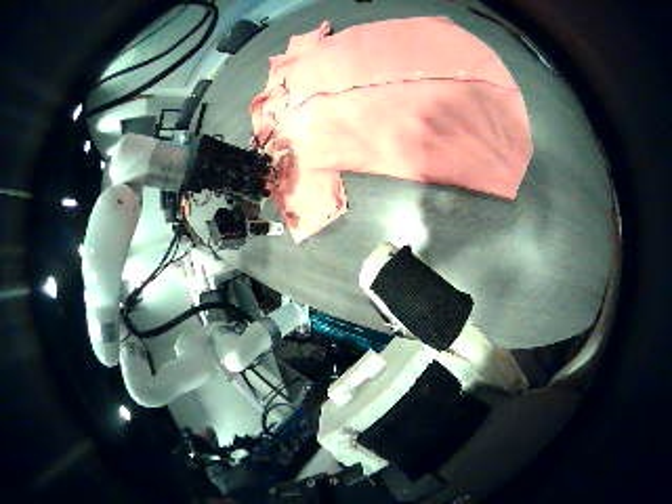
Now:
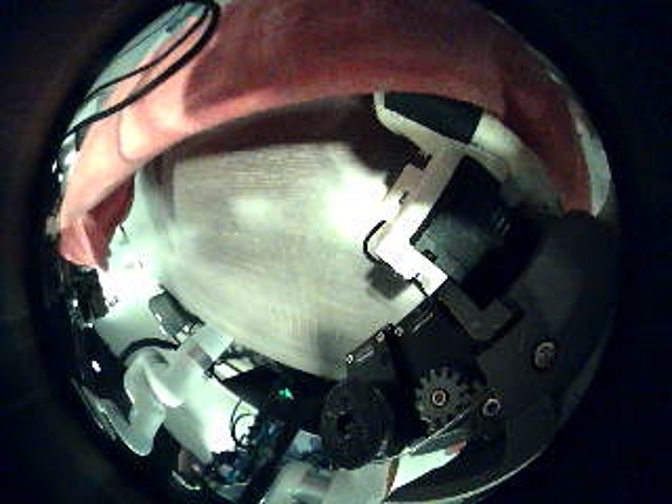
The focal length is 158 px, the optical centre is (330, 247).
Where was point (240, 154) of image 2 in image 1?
[372, 185]
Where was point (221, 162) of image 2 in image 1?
[359, 187]
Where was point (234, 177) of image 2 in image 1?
[367, 195]
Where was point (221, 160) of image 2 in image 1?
[359, 186]
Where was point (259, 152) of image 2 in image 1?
[384, 186]
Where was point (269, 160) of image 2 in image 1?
[389, 191]
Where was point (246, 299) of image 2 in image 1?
[354, 265]
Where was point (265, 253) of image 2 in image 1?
[379, 233]
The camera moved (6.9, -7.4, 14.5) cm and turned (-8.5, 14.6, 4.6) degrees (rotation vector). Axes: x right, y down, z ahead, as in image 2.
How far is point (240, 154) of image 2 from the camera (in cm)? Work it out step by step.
Same point in image 1: (372, 185)
Lens distortion: too large to triangulate
Depth ≈ 10.3 cm
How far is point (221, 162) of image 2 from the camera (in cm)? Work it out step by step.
Same point in image 1: (359, 187)
Lens distortion: too large to triangulate
Depth ≈ 11.1 cm
